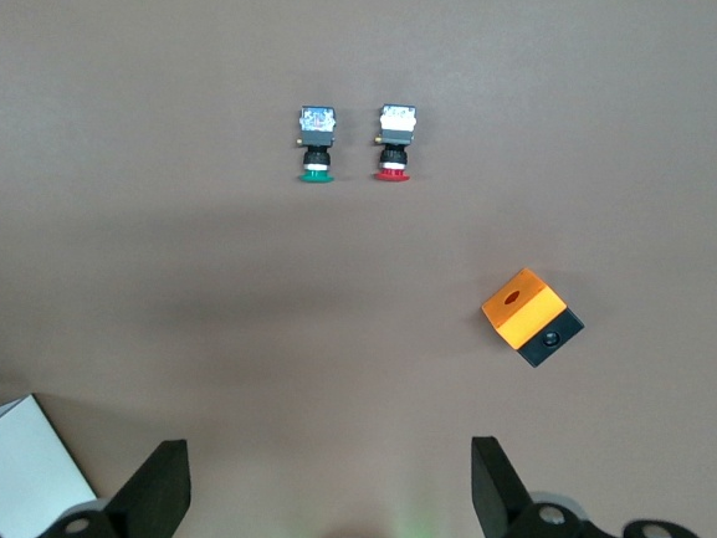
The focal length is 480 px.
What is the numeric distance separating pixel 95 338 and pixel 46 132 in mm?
251

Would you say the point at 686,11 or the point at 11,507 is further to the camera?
the point at 11,507

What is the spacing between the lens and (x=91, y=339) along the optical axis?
0.606m

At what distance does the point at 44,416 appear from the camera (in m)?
0.628

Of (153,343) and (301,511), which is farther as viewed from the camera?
(301,511)

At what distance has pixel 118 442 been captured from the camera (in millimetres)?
645

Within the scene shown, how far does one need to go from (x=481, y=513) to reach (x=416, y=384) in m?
0.488

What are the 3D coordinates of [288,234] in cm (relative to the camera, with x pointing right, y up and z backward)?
(-8.1, 4.1, -56.5)

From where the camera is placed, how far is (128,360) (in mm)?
613

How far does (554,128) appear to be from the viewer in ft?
1.727

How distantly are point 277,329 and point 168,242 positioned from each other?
0.167m

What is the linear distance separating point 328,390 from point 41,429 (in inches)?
14.63

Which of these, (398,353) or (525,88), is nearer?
(525,88)

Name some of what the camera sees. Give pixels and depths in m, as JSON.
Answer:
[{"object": "red button", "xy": [393, 145], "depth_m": 0.516}]

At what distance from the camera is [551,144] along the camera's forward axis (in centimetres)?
53.1

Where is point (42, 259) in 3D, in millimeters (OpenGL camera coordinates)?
(-381, 12, -579)

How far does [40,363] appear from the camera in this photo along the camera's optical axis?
616mm

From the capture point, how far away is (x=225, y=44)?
20.07 inches
